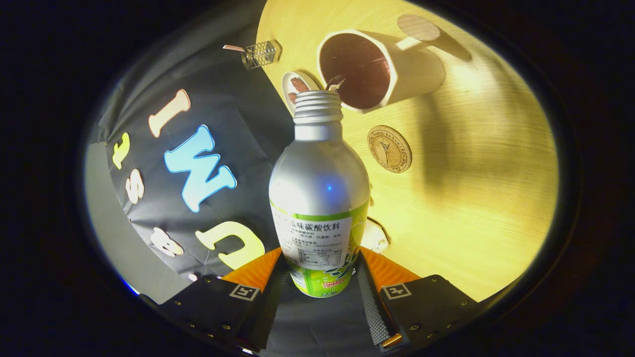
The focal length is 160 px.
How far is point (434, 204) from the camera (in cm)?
25.4
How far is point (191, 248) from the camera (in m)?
0.588
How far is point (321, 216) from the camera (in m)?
0.079
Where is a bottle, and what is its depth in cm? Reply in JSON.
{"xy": [320, 198], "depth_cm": 7.6}
